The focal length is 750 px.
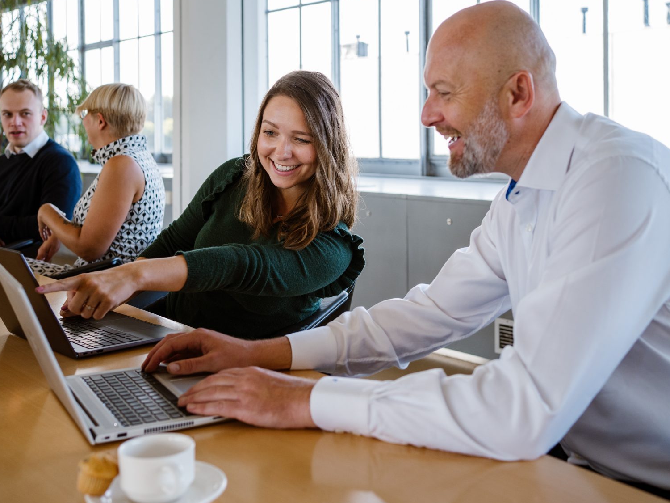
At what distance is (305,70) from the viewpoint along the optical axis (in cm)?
211

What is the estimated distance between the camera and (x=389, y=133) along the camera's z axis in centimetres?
501

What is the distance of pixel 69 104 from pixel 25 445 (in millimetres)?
5430

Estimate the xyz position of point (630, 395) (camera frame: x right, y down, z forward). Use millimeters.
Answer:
(502, 244, 1275)

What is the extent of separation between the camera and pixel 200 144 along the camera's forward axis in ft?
15.1

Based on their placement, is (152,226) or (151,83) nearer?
(152,226)

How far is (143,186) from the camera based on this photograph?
311cm

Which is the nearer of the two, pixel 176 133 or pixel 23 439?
pixel 23 439

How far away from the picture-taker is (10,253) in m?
1.42

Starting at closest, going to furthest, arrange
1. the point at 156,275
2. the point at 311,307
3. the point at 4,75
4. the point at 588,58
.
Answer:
1. the point at 156,275
2. the point at 311,307
3. the point at 588,58
4. the point at 4,75

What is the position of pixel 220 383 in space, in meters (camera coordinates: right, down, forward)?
(-0.18, 0.21, 1.17)

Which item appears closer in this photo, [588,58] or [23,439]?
[23,439]

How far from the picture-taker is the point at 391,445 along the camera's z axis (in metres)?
1.06

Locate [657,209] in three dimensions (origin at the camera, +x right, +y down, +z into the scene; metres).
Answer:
(0.48, -0.06, 1.12)

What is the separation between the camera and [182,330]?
1.74 m

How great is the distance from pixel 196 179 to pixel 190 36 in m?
0.86

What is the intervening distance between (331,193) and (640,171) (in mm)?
1045

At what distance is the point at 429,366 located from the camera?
3.82 m

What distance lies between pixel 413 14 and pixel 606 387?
3872mm

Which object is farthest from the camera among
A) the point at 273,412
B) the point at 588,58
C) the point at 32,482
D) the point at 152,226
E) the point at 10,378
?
the point at 588,58

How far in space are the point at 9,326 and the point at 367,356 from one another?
83cm

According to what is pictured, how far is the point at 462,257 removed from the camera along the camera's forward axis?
5.46 feet

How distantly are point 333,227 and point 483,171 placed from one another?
2.11 ft
